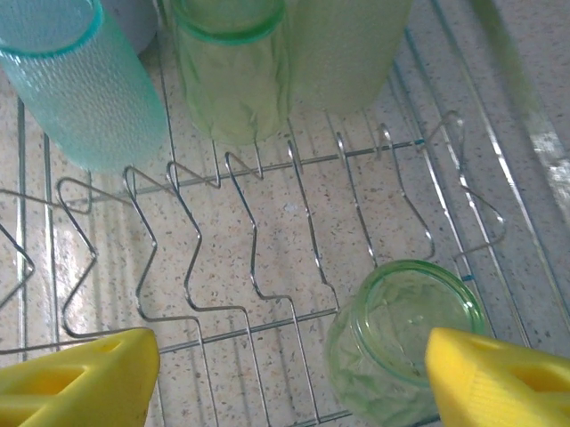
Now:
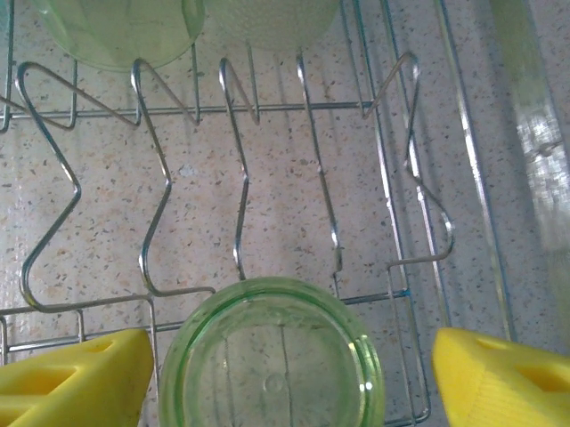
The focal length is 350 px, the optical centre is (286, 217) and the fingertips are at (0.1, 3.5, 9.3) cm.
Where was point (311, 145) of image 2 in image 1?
[376, 177]
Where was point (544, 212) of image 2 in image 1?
[564, 202]
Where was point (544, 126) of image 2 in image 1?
[553, 148]
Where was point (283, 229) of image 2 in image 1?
[367, 242]
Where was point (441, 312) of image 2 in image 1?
[500, 293]
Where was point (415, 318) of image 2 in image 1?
[481, 297]
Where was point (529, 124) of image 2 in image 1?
[542, 147]
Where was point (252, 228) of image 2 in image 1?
[344, 243]
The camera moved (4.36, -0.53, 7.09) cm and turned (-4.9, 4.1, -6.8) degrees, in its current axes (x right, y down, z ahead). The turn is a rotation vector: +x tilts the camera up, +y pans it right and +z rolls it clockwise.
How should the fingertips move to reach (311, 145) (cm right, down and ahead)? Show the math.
Same point in image 1: (376, 177)
Lens distortion: small
With the camera's turn undone = (376, 177) rotated by (4.9, -4.1, 6.8) degrees = (357, 157)
Disparity in x = 357 − 311 = 46 px
Pixels from centre = 357 − 286 = 71 px
Depth = (focal length × move right − pixels from centre × move ahead) ÷ disparity = (350 × 4.36 − 71 × 7.09) ÷ 46 = (1526 − 503.39) ÷ 46 = 1022.61 ÷ 46 = 22.2 cm
Right of the camera = (x − centre x) × depth ÷ focal length = (311 − 286) × 22.2 ÷ 350 = 1.6 cm
Down from the camera = (y − centre y) × depth ÷ focal length = (145 − 217) × 22.2 ÷ 350 = -4.6 cm
From the fingertips = (right, down, depth) − fingertips = (1.6, -4.6, 22.2) − (0.1, 3.5, 9.3) = (1.5, -8.1, 12.9) cm
Would the fingertips close on that exact spot? no
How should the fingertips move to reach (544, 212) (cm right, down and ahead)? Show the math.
Same point in image 1: (564, 202)
Lens distortion: small, but there's too little parallax to triangulate reliably
Estimated depth ≈ 12.0 cm
Right of the camera ≈ 9.0 cm
Down from the camera ≈ -0.2 cm
From the fingertips = (right, down, depth) − fingertips = (9.0, -0.2, 12.0) − (0.1, 3.5, 9.3) = (8.9, -3.7, 2.7) cm
Would the fingertips close on that exact spot? no
